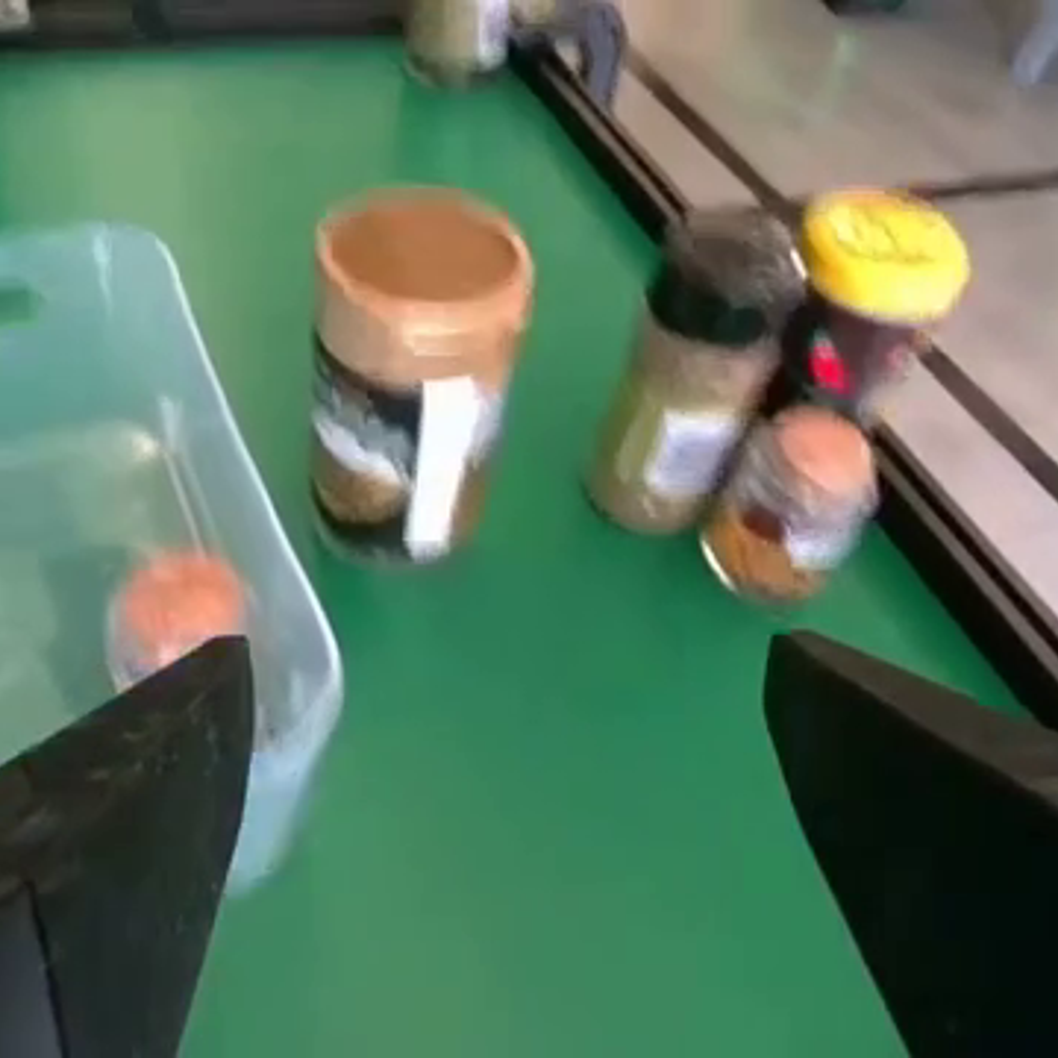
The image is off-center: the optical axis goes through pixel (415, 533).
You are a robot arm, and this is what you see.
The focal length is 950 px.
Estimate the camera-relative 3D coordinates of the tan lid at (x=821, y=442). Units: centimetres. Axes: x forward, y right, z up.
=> (30.6, 13.3, 2.7)
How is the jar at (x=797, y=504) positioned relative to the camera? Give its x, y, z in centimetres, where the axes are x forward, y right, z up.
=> (30.8, 12.6, 0.7)
